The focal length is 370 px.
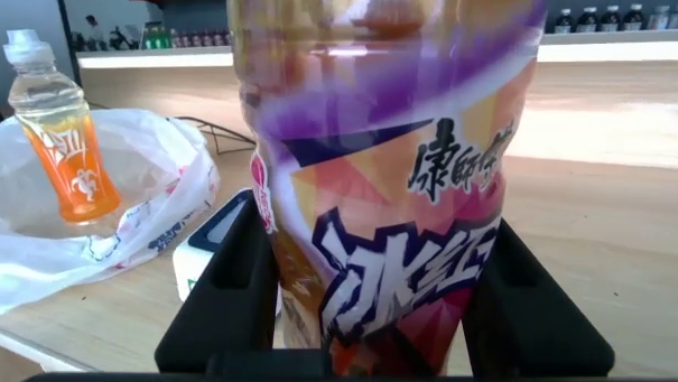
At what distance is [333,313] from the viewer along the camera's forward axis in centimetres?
8.2

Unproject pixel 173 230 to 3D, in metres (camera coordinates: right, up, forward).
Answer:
(-0.183, -0.044, 0.403)

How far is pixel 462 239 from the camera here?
0.075 meters

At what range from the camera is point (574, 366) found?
64 mm

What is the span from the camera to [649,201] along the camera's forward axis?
0.418 meters

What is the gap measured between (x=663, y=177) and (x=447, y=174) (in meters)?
0.553

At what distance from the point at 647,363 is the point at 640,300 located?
0.067 m

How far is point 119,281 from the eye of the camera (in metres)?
0.358

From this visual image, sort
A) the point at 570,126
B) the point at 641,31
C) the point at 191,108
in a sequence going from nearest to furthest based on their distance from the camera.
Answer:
the point at 641,31 < the point at 570,126 < the point at 191,108

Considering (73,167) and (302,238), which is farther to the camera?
(73,167)

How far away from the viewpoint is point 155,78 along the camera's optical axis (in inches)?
29.61

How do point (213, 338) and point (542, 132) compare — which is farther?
point (542, 132)

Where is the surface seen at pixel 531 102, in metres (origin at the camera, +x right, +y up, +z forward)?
(0.262, 0.120, 0.498)

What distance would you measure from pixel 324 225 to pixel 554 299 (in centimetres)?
5.1

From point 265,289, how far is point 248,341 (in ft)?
0.055

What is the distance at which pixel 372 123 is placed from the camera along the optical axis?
62 mm

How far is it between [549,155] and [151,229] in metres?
0.521

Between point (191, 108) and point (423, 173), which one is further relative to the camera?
point (191, 108)

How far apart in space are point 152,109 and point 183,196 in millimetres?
472

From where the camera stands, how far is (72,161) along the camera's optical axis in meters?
0.416

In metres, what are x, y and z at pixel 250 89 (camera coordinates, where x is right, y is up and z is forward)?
(-0.017, 0.019, 0.070)

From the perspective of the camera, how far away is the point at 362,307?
0.260 feet

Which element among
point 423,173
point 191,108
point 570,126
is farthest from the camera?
point 191,108
